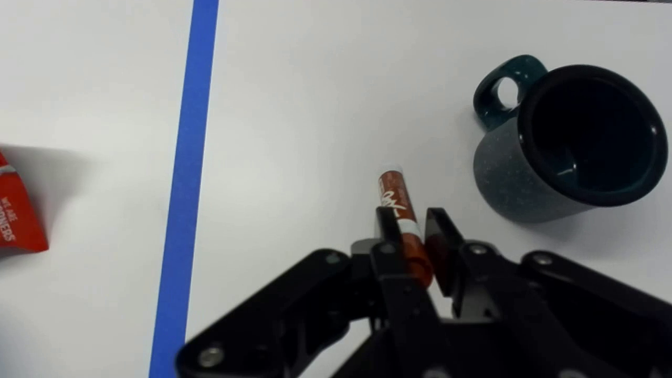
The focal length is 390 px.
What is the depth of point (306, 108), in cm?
34.9
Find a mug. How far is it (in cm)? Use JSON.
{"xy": [570, 158], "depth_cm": 33.7}
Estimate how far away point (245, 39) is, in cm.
36.3
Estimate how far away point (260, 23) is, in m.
0.368
